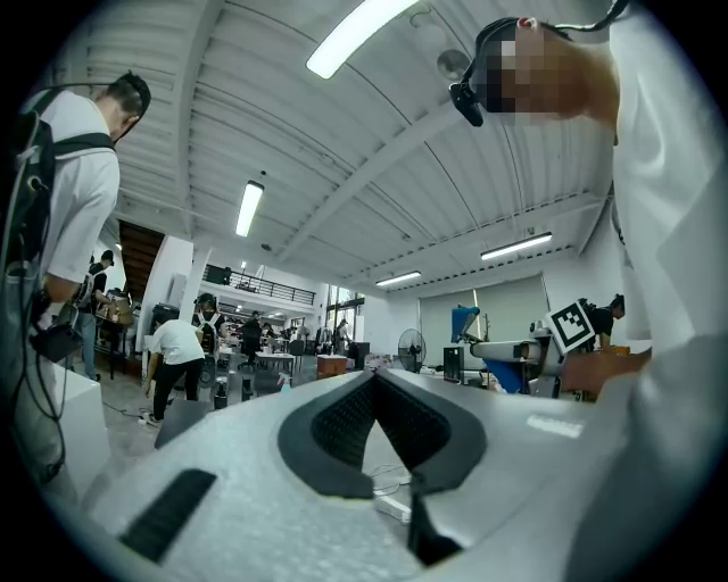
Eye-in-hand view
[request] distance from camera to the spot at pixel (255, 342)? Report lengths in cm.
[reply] 373.5 centimetres
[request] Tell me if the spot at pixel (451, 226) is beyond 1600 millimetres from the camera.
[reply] yes
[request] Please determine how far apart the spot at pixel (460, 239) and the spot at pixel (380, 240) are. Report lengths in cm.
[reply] 137.8 centimetres
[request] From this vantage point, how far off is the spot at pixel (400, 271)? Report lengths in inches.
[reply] 167.9 inches
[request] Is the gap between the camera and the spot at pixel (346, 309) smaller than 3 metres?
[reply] no
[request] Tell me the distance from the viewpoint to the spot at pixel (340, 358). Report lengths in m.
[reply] 3.954 metres
